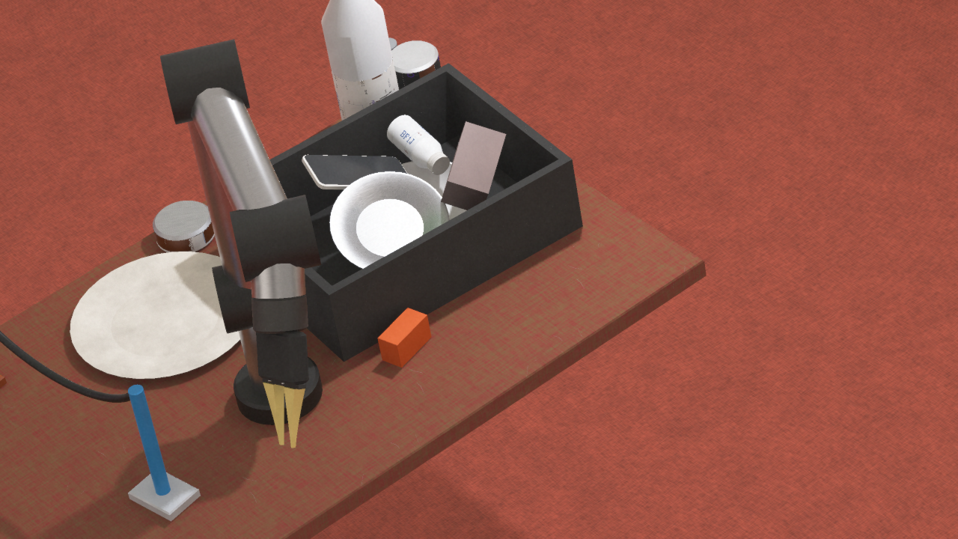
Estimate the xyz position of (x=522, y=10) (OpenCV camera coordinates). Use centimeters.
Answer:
(8.0, -48.1, 687.7)

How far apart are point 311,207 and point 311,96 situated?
62.64 inches

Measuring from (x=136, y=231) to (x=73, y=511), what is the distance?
1771 mm

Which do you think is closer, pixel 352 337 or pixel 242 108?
pixel 242 108

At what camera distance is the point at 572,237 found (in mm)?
5092

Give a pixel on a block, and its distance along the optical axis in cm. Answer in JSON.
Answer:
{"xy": [404, 337], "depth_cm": 492.2}

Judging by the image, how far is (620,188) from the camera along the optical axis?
6.446m

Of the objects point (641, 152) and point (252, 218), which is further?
point (641, 152)

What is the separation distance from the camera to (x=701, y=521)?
579.9 centimetres

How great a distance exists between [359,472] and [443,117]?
26.58 inches

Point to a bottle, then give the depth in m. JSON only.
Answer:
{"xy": [418, 144], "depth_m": 5.139}

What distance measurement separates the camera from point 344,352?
4.956m

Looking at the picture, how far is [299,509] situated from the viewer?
15.617 ft

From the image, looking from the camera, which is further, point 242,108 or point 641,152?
point 641,152

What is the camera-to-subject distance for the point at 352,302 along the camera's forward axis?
4919 mm

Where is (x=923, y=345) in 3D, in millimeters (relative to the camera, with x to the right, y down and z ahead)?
(726, 124, 6032)

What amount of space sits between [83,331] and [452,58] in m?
1.857

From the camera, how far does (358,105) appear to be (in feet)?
17.063

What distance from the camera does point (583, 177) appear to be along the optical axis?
648.3 centimetres
